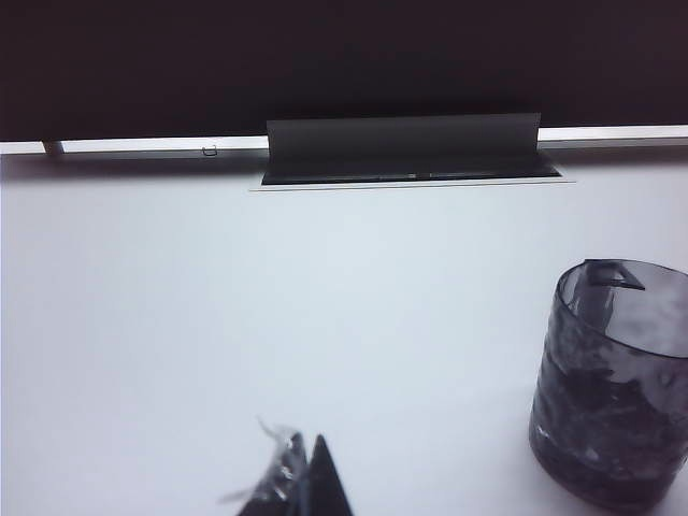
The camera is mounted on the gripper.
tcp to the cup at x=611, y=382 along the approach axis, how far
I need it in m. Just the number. 0.091
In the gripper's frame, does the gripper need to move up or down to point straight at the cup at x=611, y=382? down
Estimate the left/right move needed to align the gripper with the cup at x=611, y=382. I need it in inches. right by 4.6
